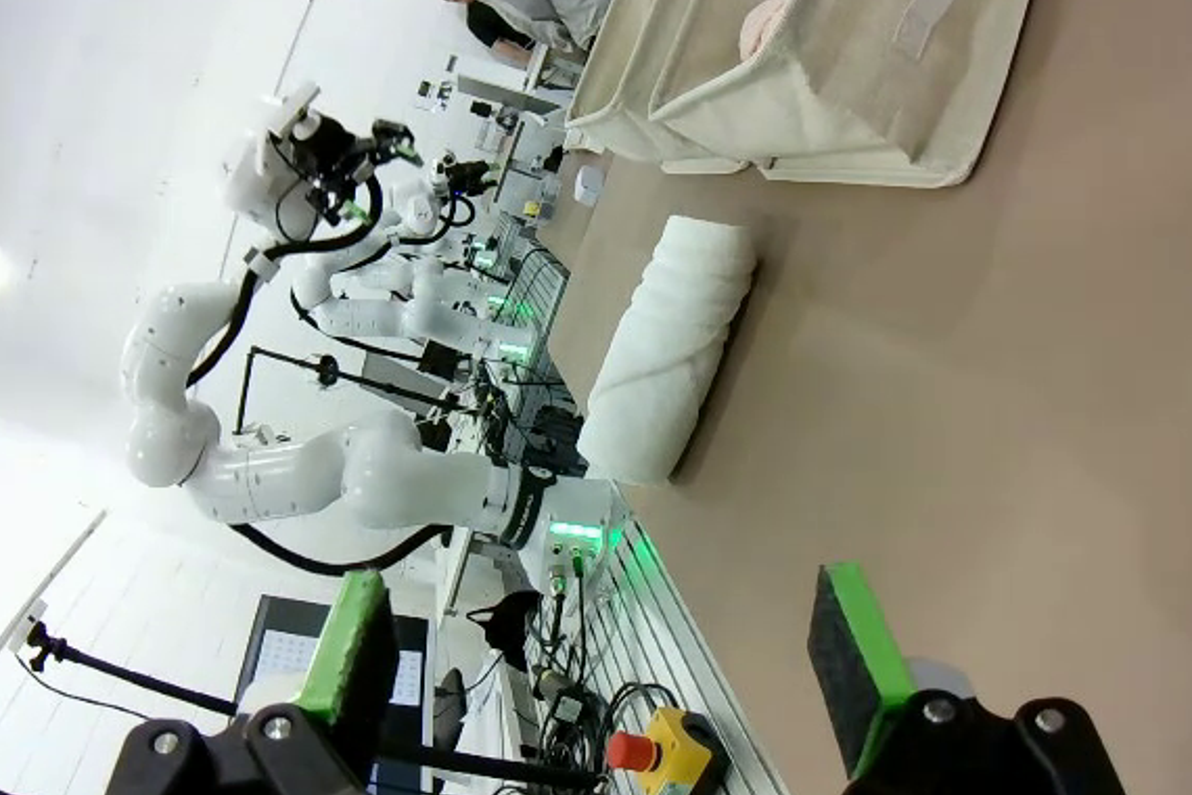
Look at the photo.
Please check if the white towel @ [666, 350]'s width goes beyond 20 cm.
no
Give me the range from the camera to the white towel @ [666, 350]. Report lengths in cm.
56.3 cm
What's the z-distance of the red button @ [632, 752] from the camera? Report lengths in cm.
64.8 cm
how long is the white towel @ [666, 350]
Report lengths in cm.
21.1 cm
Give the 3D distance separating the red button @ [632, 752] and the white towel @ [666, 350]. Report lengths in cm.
37.9 cm
